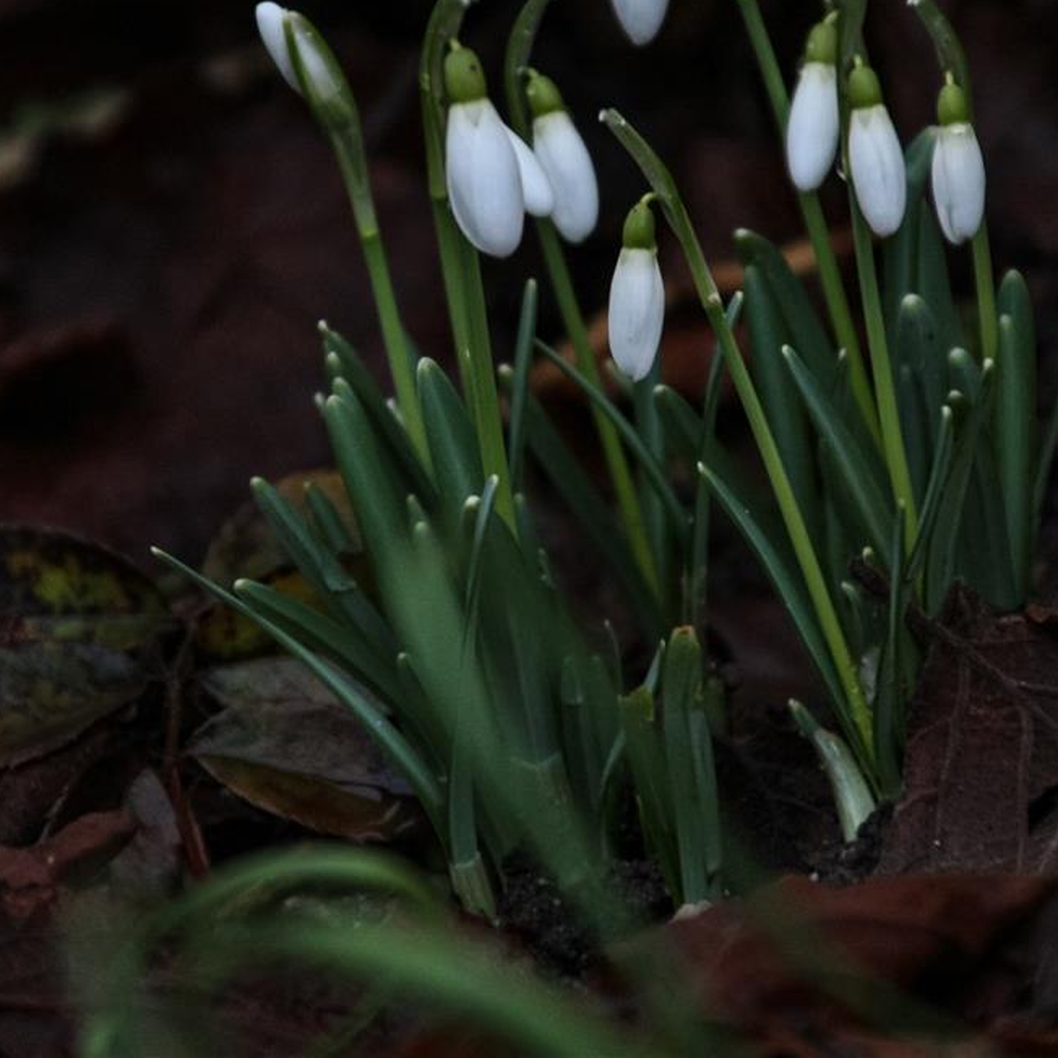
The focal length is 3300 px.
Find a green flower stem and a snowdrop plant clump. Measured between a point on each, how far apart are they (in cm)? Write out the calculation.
Green flower stem: at (753, 421), depth ≈ 45.6 cm
Snowdrop plant clump: at (805, 382), depth ≈ 46.5 cm
Difference across the image ≈ 1.0 cm
Depth difference = 46.5 − 45.6 = 0.9 cm
Straight-line distance = √(difference across the image² + depth difference²) = √(1.0² + 0.9²) = 1.3 cm
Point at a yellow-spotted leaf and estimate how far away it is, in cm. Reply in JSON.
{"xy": [10, 708], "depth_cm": 48.5}
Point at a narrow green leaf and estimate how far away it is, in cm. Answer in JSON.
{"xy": [339, 690], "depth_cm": 46.6}
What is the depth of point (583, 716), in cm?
46.8
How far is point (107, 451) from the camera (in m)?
0.641
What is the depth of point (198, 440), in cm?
64.4
